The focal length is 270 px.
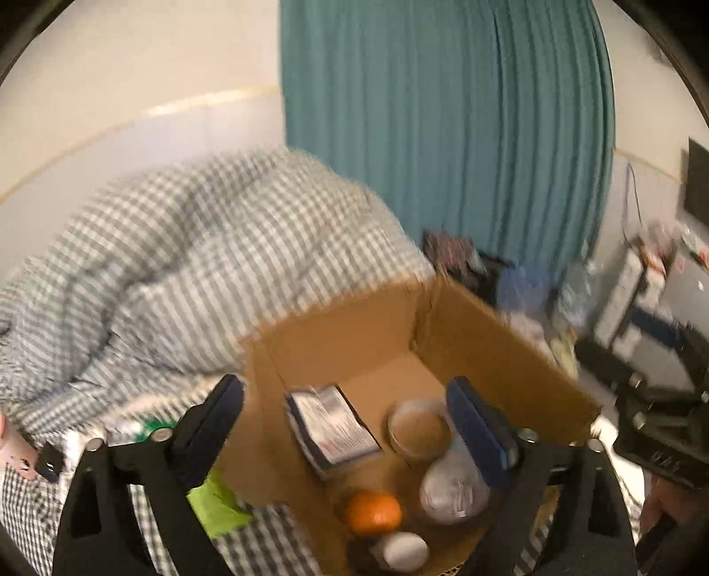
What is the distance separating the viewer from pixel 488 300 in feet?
4.945

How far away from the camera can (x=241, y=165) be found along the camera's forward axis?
397 mm

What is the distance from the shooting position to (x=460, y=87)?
124.5 cm

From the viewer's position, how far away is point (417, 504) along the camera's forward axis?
23.5 centimetres

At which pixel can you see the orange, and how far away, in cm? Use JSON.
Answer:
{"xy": [373, 513], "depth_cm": 19.0}

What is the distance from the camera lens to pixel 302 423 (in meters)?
0.279

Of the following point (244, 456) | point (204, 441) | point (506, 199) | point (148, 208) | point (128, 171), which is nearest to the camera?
point (204, 441)

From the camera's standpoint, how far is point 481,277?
68.91 inches

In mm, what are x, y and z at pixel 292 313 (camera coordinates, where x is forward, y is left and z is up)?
(295, 57, -12)

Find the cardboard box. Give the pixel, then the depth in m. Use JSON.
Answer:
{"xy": [510, 355], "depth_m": 0.247}

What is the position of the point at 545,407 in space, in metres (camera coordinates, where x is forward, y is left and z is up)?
(0.204, -0.202, -0.105)

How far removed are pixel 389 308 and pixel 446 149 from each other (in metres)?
1.632

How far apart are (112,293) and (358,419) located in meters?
0.371

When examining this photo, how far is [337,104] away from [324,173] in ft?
3.040

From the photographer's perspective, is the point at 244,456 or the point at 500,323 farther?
the point at 500,323

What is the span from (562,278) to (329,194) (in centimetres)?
191.5

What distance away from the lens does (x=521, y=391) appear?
23.4 cm

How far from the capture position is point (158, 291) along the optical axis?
31.2 centimetres

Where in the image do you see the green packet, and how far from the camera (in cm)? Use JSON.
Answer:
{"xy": [217, 505], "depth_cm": 21.3}
